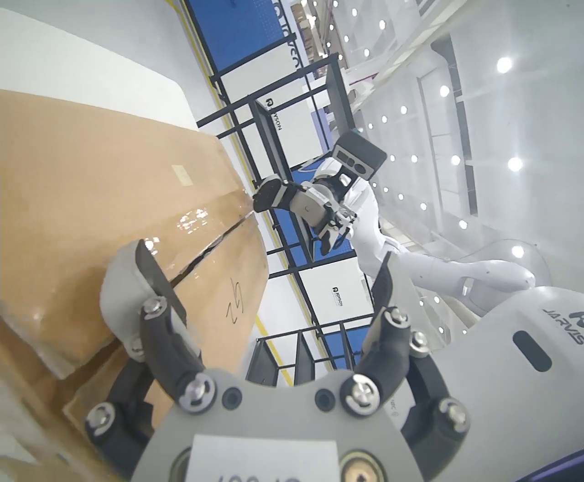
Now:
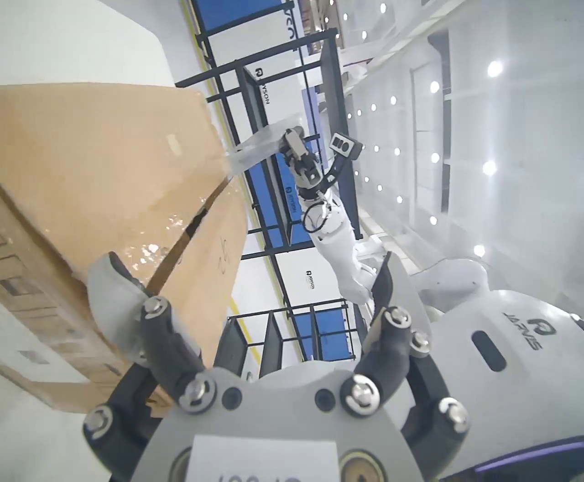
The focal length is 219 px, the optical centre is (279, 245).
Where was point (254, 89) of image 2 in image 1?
[266, 118]
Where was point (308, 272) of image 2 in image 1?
[335, 288]
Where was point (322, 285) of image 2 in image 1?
[350, 302]
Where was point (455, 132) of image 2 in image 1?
[473, 132]
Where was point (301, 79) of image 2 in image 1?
[310, 103]
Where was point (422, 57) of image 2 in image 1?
[428, 64]
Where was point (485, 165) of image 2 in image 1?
[510, 161]
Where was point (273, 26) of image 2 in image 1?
[278, 58]
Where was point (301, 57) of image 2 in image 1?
[308, 82]
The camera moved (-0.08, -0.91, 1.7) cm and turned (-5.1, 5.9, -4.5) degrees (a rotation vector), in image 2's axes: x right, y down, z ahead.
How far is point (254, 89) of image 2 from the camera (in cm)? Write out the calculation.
Match in image 1: (266, 118)
Lens distortion: small
Corrected for the turn = (266, 118) rotated by (5.1, -5.9, 4.5) degrees = (253, 87)
Shift in y = 87 - 89 = -2 px, too small to triangulate
Depth: about 93.2 cm
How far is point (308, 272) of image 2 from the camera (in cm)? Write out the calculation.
Match in image 1: (335, 288)
Lens distortion: small
Corrected for the turn = (335, 288) rotated by (5.1, -5.9, 4.5) degrees = (308, 271)
Shift in y = 271 - 272 = -1 px, too small to triangulate
Depth: about 351.7 cm
